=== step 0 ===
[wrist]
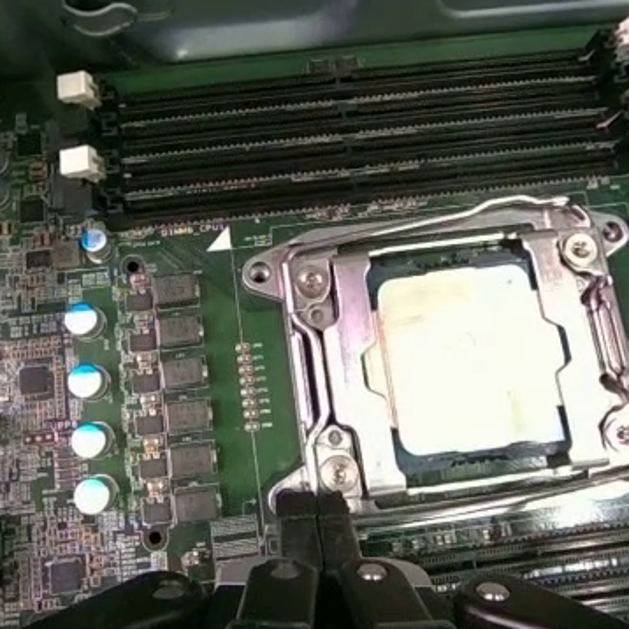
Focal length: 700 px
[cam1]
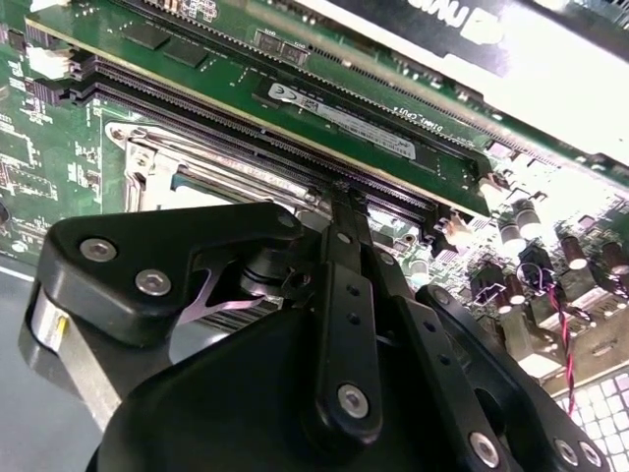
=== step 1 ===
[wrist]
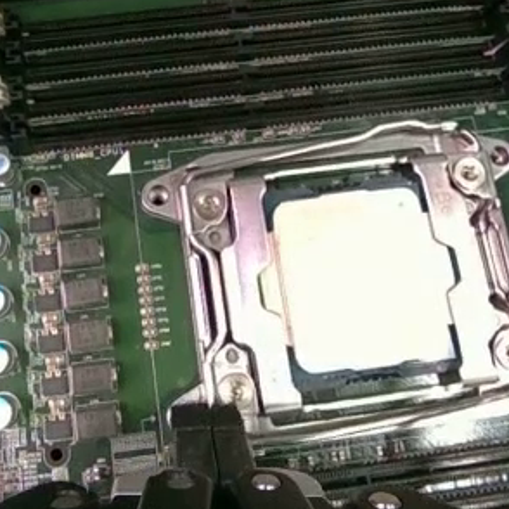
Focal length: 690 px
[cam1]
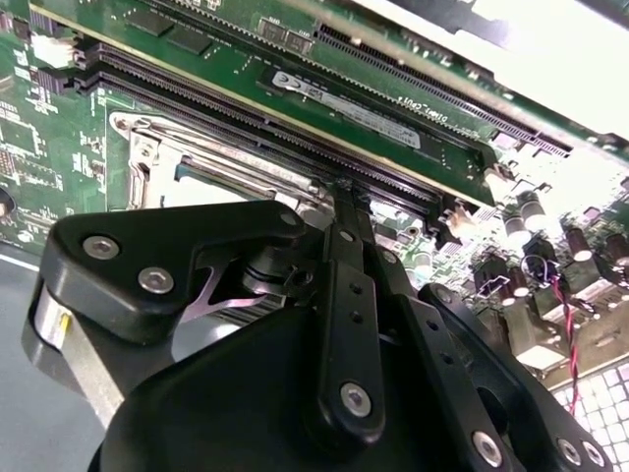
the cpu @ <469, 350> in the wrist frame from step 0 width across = 4.5 cm
